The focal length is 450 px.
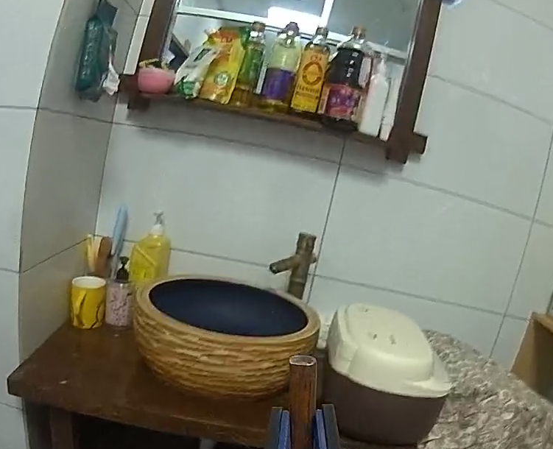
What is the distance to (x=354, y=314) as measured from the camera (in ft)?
2.832

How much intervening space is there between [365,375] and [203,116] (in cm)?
73.7

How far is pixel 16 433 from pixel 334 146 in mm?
1006

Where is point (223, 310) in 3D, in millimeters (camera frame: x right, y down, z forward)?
(-124, 199, 1033)

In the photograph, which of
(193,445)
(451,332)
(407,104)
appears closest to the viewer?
(193,445)

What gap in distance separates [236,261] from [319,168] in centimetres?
31.5

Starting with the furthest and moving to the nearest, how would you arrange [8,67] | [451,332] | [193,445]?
[451,332] > [193,445] > [8,67]

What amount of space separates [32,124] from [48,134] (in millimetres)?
68

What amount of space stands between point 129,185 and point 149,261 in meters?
0.212

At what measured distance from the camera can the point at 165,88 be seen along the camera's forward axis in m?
1.009

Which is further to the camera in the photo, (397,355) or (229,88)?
(229,88)

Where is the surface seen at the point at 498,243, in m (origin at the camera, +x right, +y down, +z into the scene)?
(0.623, 0.035, 1.173)

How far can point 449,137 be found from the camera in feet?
3.703

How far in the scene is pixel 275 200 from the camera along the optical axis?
1.140 meters

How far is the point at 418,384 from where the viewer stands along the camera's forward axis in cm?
69.2

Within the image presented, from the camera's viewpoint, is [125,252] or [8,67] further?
[125,252]

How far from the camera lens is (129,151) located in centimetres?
111.1

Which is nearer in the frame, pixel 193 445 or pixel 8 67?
pixel 8 67

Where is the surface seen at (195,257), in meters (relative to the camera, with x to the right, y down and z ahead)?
(-0.208, 0.081, 1.151)

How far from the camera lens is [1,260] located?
28.86 inches

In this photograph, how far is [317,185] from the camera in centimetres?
113.8

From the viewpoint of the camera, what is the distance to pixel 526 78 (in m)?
1.107

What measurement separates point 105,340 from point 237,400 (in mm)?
353
